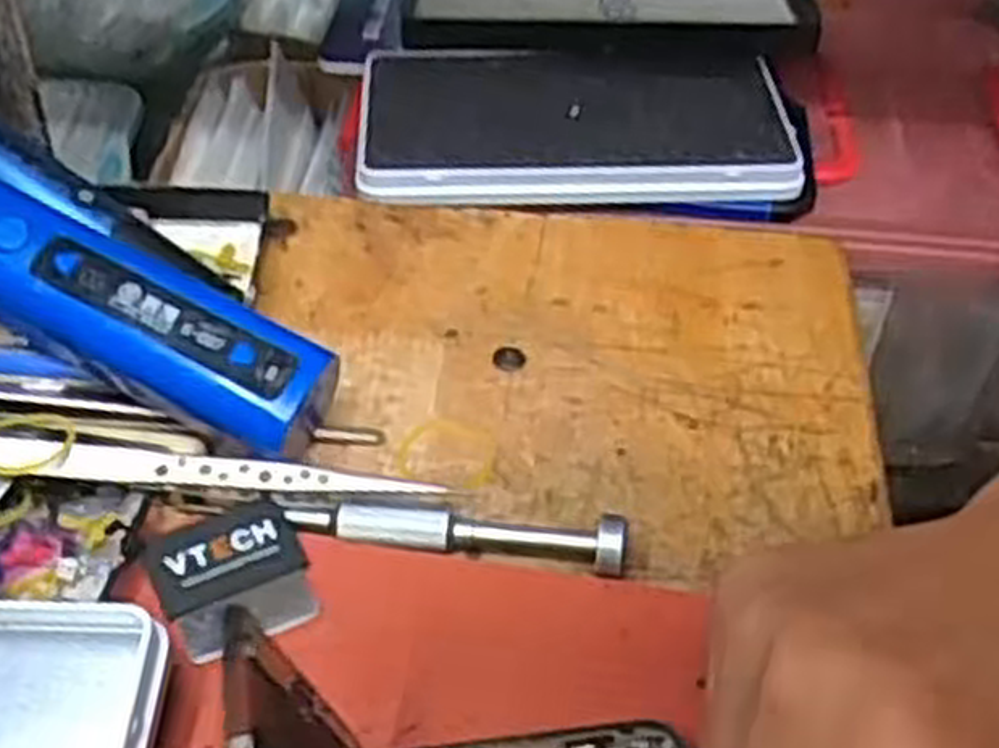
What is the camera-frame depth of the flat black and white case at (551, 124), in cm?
55.0
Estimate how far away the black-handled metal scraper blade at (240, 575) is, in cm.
34.2
